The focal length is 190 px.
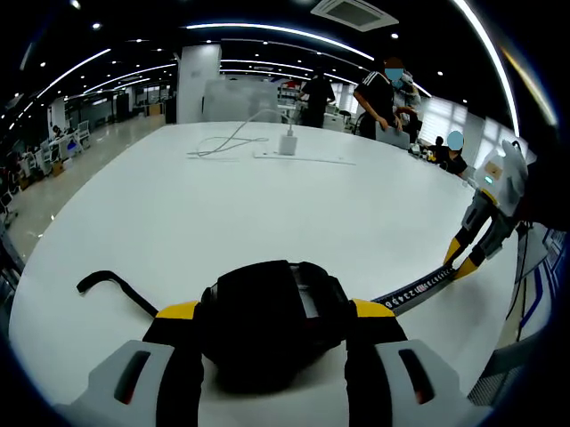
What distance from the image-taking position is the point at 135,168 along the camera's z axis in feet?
1.15

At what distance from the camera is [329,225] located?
0.26 m

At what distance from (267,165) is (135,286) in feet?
1.18

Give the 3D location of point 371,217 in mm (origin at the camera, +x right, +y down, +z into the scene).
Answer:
(157, 1, 298)

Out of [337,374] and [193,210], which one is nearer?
[337,374]

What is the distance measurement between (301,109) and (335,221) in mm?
2997

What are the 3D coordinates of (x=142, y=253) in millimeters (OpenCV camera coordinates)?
(-159, 42, 174)

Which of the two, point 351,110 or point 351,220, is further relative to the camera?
point 351,110

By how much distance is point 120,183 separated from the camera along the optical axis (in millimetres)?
288

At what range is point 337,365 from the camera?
11.3 cm

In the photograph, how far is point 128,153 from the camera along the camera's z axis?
440 millimetres

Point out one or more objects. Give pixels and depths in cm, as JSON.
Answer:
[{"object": "tape measure", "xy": [274, 325], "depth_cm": 6.9}]

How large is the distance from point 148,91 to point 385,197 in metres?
6.07

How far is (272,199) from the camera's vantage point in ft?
0.98

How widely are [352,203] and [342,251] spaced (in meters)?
0.13

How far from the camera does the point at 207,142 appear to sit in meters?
0.54

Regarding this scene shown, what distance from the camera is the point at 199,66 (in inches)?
130.84

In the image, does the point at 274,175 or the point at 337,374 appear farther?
the point at 274,175
